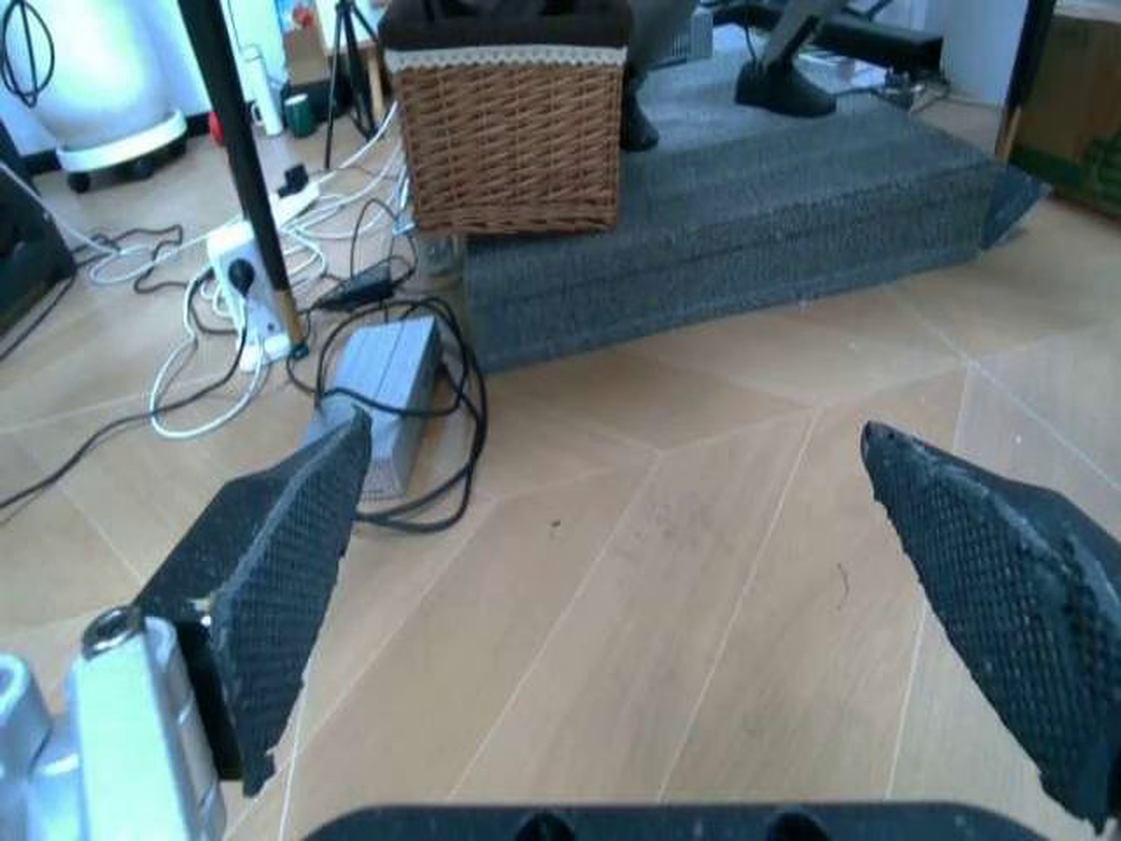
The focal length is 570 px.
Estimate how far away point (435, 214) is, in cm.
79.8
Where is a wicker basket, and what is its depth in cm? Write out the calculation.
Position in the image: (512, 127)
Edge pixels: (404, 143), (616, 136)
Size in pixels = √((616 − 404)² + (143 − 136)²) = 212 px
True size ≈ 28.5 cm
Distance from the camera = focal length × true size ÷ size in pixels = 570 × 28.5 ÷ 212 = 76.6 cm
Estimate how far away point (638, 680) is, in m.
0.500
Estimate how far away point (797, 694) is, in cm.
47.2
